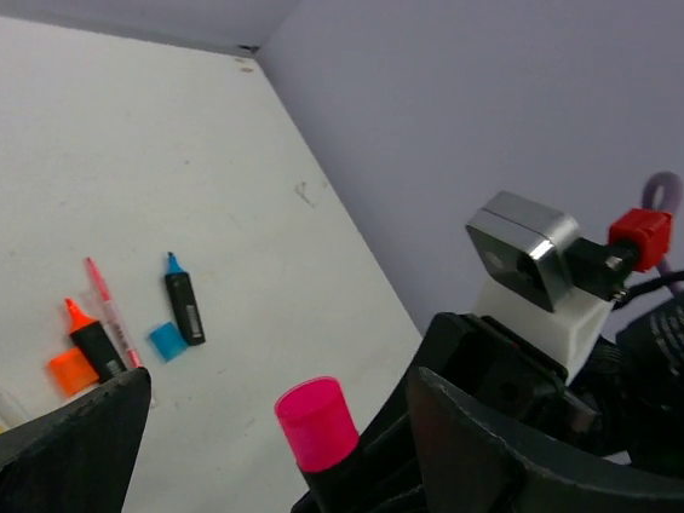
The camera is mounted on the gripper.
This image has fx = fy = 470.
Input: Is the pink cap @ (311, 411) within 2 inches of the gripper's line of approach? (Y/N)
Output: Y
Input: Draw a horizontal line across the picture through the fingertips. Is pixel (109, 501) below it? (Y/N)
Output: Y
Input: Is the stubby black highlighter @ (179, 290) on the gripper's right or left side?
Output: left
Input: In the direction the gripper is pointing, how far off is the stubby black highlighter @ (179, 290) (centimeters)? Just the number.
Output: 23.1
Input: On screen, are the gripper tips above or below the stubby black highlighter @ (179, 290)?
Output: below
